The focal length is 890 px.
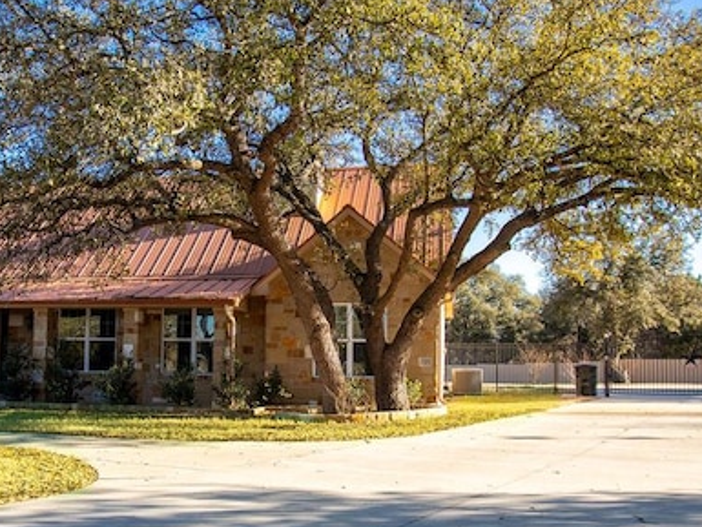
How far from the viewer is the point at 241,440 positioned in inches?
540

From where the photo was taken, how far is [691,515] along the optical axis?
7.66m

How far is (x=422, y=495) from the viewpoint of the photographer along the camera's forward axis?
869 centimetres

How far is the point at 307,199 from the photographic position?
19029 mm

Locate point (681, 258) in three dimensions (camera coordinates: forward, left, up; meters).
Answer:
(41.45, -15.03, 0.22)

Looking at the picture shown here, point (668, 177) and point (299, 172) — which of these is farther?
point (299, 172)

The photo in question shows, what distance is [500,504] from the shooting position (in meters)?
8.15

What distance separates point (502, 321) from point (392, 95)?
172ft

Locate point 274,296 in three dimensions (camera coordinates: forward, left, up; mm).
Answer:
(22191, 1919, -824)

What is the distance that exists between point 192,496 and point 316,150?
10.3 metres

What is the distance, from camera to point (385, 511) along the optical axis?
777 cm

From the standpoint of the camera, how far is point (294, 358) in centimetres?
2189

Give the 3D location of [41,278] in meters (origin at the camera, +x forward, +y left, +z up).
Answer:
(17.13, 6.05, -0.28)

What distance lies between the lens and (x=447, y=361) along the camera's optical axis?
4086cm

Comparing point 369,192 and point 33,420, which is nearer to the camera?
point 33,420

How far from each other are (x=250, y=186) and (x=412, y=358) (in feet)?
25.0

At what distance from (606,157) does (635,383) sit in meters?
31.9

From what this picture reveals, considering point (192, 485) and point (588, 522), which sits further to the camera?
point (192, 485)

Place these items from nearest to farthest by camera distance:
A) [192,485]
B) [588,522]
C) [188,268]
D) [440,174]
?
[588,522], [192,485], [440,174], [188,268]

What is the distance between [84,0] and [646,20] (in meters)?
9.77

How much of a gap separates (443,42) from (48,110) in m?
6.32

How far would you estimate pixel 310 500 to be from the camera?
8.35 meters

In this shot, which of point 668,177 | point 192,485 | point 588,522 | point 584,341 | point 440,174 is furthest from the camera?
point 584,341
